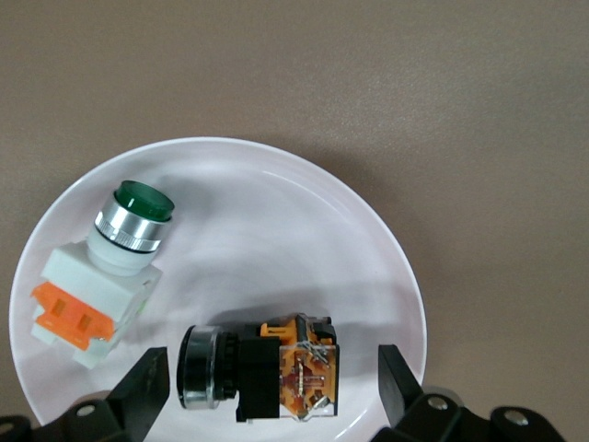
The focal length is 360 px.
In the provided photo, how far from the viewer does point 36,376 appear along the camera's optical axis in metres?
0.164

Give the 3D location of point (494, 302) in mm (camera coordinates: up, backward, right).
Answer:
(-39, -170, 96)

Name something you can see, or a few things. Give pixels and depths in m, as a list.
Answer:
- pink plate [368, 221]: 0.154 m
- orange switch [258, 367]: 0.148 m
- green button [110, 268]: 0.144 m

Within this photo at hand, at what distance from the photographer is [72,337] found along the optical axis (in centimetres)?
14.6

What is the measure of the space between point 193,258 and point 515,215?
15.0 cm

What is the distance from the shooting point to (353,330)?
17.1 centimetres

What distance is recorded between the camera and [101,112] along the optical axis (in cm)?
15.8

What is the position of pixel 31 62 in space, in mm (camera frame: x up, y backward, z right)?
(70, -155, -116)

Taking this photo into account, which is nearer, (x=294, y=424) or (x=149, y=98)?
(x=149, y=98)

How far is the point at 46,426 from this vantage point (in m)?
0.104

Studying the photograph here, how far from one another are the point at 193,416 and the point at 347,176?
143 mm

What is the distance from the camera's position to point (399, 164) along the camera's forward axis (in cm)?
16.0

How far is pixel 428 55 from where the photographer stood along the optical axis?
0.151 m

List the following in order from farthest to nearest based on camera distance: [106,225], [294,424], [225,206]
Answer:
1. [294,424]
2. [225,206]
3. [106,225]

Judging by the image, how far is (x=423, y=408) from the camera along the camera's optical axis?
102 mm

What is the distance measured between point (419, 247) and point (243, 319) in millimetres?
91

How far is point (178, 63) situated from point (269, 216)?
7.8 cm

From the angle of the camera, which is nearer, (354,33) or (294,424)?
(354,33)
